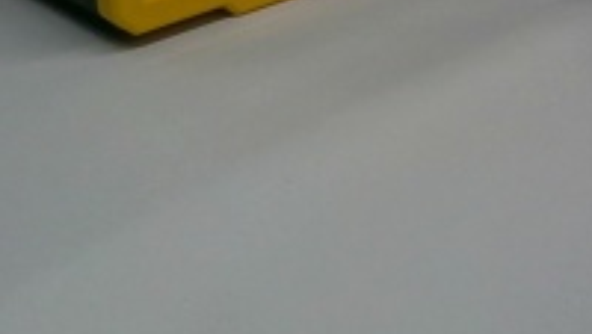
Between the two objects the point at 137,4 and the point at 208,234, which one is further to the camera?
the point at 137,4

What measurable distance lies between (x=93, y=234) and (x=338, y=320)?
0.09 m

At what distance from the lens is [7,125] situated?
0.26 metres

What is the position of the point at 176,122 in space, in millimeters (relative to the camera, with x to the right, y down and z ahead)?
(-50, -18, 264)

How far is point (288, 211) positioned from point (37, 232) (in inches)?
3.32

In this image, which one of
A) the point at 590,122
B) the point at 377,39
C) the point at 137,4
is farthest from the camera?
the point at 377,39

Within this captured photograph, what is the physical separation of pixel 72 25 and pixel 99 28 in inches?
0.65

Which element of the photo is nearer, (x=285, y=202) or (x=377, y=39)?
(x=285, y=202)

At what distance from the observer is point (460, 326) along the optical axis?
18.2 centimetres

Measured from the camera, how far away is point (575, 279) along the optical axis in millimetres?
201

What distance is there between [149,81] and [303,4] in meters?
0.12

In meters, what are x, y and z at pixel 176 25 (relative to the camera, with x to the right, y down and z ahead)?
(-0.065, -0.076, 0.347)

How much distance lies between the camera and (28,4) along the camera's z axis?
0.36m

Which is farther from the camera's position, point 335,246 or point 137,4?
point 137,4

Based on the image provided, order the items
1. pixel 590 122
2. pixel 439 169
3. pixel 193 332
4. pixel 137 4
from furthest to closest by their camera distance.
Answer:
pixel 137 4, pixel 590 122, pixel 439 169, pixel 193 332

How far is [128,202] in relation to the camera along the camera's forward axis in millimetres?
219

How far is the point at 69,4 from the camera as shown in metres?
0.36

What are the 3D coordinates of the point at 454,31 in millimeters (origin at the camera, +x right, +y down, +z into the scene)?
(83, -71, 355)

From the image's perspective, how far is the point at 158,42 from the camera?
32.8 centimetres

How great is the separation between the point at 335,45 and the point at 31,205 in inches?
7.02

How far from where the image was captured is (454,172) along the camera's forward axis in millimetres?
245

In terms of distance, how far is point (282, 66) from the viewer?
1.022ft

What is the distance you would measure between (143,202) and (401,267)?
0.294ft
